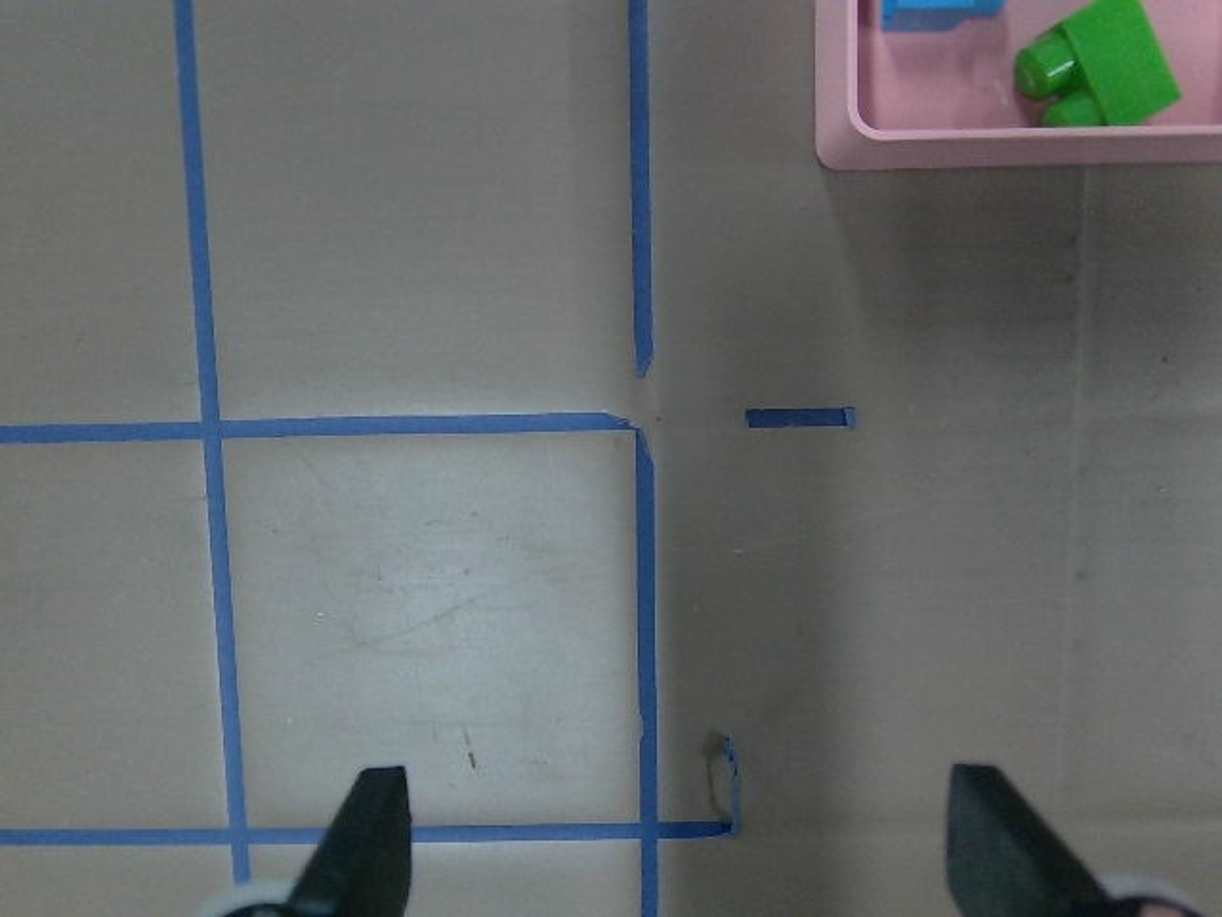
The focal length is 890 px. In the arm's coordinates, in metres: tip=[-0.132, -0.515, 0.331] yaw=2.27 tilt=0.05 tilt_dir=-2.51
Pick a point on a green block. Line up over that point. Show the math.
Green block: at (1093, 63)
Going straight down, the gripper lands at: (641, 526)
Error right in the image ≈ 0.226 m
Error up in the image ≈ 0.233 m
Image right, in the arm's axes = (cos(yaw), sin(yaw)) = (cos(2.27), sin(2.27)) = (-0.644, 0.765)
Image up, in the arm's axes = (-sin(yaw), cos(yaw)) = (-0.765, -0.644)
Move = error right × image right + error up × image up = 0.226 × (-0.644, 0.765) + 0.233 × (-0.765, -0.644) = (-0.324, 0.023) m
Target = tip + move = (-0.132, -0.515) + (-0.324, 0.023) = (-0.456, -0.492) m
Distance to move = √((-0.324)² + 0.023²) = 0.325 m
Lined up before moving (within 0.02 m)? 0.325 ≥ 0.02, so no
